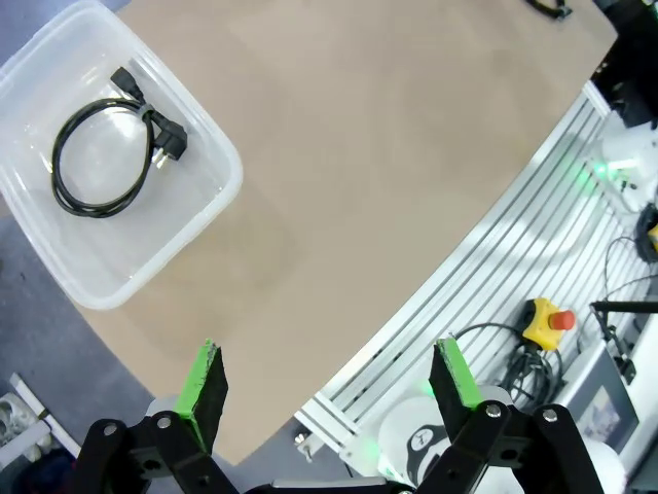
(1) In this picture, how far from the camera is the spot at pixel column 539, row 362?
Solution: approximately 63.0 cm
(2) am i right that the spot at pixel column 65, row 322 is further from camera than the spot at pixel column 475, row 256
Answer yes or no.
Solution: yes
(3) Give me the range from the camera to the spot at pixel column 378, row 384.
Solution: approximately 60.5 cm
